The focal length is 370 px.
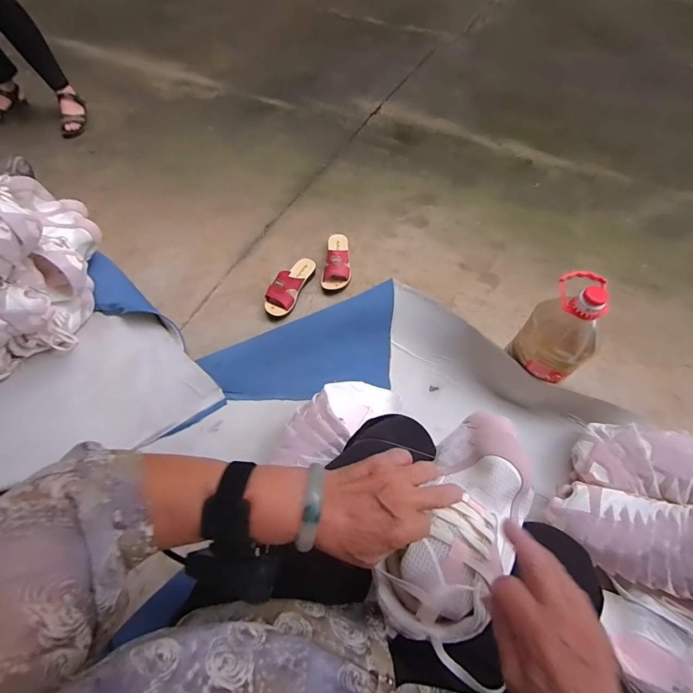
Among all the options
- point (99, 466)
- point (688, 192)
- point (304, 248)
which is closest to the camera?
point (99, 466)

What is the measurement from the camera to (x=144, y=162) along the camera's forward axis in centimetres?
151.5

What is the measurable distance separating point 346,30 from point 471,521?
259.5 centimetres

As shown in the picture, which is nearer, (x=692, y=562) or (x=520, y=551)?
(x=520, y=551)

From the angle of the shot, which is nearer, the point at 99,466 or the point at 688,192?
the point at 99,466

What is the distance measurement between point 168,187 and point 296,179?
50.7 centimetres

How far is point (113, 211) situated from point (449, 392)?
53.48 inches

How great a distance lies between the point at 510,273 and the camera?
122.3 centimetres

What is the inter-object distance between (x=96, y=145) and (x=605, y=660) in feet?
6.773

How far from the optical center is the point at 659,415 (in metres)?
0.982

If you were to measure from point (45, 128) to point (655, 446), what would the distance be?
239.2cm

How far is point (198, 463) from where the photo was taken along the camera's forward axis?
0.292 meters

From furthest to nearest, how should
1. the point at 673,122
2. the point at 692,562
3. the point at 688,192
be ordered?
the point at 673,122
the point at 688,192
the point at 692,562

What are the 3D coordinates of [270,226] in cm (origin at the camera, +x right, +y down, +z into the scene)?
(-26.9, -42.2, 130.5)

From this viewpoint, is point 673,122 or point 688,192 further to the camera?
point 673,122

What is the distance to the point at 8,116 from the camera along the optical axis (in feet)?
5.397

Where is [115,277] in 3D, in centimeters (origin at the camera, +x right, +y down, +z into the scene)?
(-67.8, -20.1, 108.7)

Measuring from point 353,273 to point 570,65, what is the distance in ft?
5.714

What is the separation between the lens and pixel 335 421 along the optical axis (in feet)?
2.458

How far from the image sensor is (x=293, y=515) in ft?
0.917

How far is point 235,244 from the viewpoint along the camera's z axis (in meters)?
1.250

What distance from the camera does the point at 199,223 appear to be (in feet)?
4.370

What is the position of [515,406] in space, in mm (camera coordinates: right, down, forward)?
(407, 145, 894)
